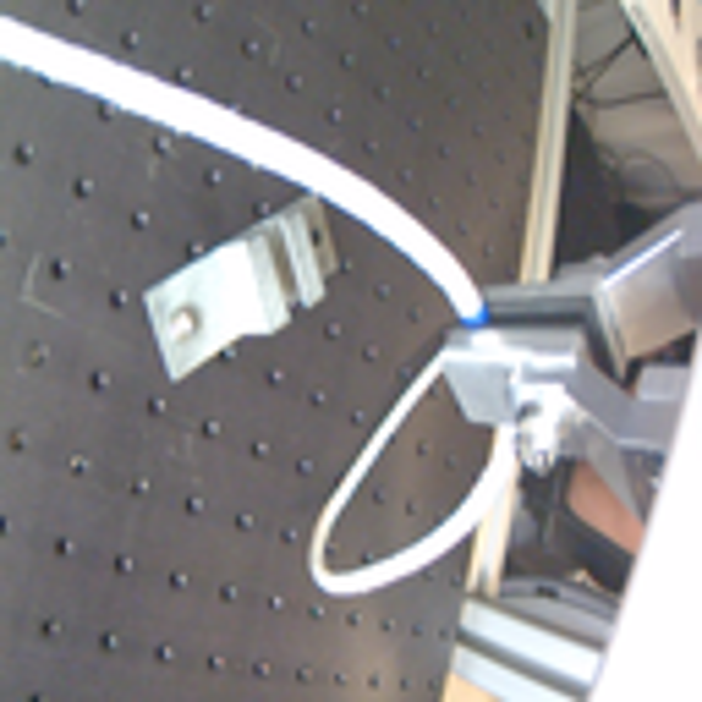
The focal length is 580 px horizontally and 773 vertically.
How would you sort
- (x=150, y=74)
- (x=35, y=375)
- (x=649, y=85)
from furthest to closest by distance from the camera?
1. (x=649, y=85)
2. (x=150, y=74)
3. (x=35, y=375)

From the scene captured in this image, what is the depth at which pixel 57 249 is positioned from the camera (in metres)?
0.196

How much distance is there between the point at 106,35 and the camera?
205 mm

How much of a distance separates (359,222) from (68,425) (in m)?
0.157

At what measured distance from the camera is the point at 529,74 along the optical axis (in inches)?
15.08

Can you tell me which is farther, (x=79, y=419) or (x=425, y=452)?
(x=425, y=452)

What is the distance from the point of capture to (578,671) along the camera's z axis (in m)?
0.302

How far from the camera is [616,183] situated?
169.9cm

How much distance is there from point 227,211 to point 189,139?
1.12 inches

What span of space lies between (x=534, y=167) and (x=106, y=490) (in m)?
0.322

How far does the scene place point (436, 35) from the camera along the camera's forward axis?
1.053 ft

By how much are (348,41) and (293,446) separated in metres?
0.156

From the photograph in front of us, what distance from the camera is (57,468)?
0.198 m

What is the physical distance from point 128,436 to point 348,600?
13.2 centimetres

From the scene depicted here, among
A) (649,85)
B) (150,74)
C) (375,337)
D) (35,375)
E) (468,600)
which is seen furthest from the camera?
(649,85)

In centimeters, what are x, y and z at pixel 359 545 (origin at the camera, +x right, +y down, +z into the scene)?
(0.7, 7.5, 28.9)

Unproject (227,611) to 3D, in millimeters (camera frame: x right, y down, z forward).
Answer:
(-53, 87, 242)

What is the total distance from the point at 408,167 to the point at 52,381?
0.200 m

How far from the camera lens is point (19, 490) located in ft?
0.617

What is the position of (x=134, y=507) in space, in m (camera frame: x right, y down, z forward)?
(-0.084, 0.047, 0.217)

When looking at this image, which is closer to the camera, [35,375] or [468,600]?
[35,375]

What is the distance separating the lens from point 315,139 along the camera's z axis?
26.9 centimetres

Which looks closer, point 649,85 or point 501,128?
point 501,128
